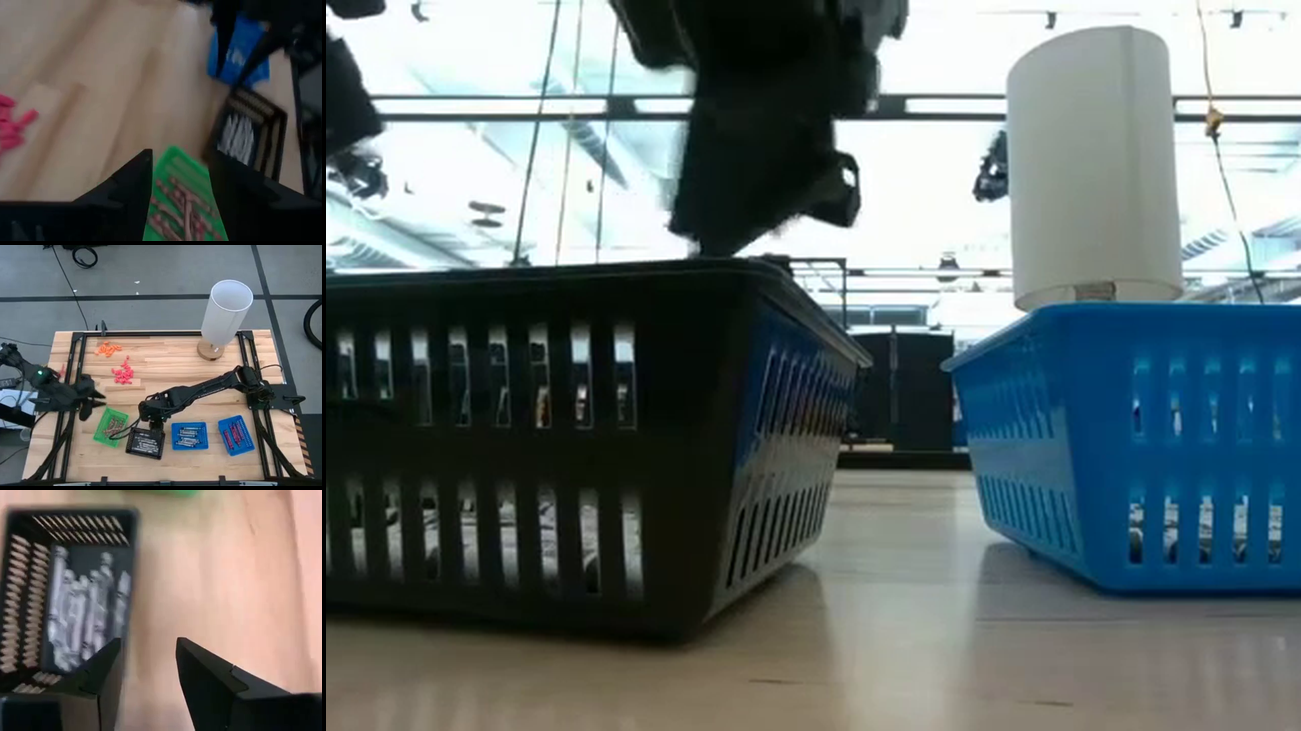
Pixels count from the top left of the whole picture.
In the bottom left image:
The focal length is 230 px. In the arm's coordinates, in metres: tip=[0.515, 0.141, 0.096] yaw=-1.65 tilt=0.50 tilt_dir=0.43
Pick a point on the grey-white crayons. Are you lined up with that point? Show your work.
Grey-white crayons: pixel (83, 612)
Where the gripper would land: (169, 636)
Gap right in the picture ≈ -0.078 m
Gap up in the picture ≈ 0.022 m
Picture right, in the arm's axes = (cos(yaw), sin(yaw)) = (cos(-1.65), sin(-1.65)) = (-0.079, -0.997)
Picture up, in the arm's axes = (-sin(yaw), cos(yaw)) = (0.997, -0.079)
Move = gap right × picture right + gap up × picture up = -0.078 × (-0.079, -0.997) + 0.022 × (0.997, -0.079) = (0.028, 0.076) m
Target = tip + move = (0.515, 0.141) + (0.028, 0.076) = (0.543, 0.217) m
Distance to move = √(0.028² + 0.076²) = 0.081 m
Lined up (within 0.02 m)? 0.081 ≥ 0.02, so no
